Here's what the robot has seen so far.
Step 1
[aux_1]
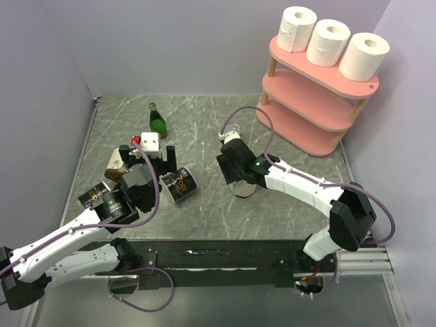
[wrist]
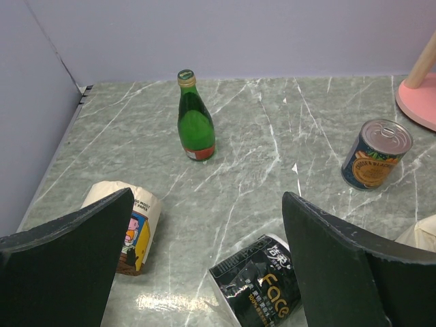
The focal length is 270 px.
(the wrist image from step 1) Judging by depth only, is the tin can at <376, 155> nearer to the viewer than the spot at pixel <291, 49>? yep
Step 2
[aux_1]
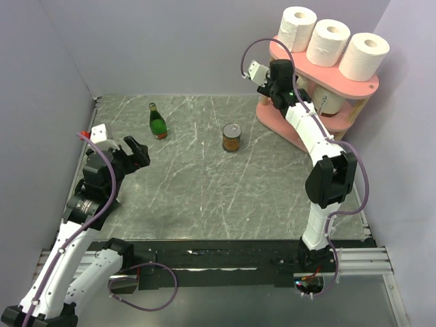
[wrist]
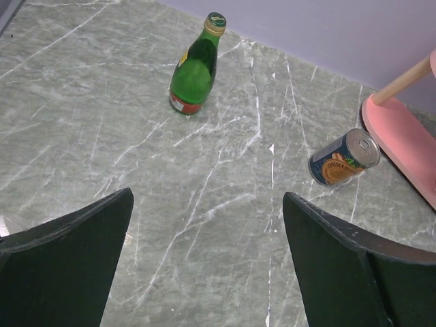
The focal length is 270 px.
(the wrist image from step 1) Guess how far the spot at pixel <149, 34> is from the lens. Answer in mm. 612 millimeters
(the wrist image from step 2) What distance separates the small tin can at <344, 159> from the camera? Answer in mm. 463 millimeters
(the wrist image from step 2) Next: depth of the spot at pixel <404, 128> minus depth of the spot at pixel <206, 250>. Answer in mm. 257 millimeters
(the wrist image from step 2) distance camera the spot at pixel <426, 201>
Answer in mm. 632 millimeters
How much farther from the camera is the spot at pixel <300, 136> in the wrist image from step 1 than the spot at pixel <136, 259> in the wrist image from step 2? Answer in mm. 188 millimeters
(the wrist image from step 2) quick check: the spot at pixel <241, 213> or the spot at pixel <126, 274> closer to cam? the spot at pixel <126, 274>
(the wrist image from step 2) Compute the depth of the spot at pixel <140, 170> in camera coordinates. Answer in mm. 424 millimeters
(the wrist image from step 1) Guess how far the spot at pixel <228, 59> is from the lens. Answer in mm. 656 millimeters
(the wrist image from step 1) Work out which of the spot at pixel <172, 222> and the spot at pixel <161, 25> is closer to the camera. the spot at pixel <172, 222>
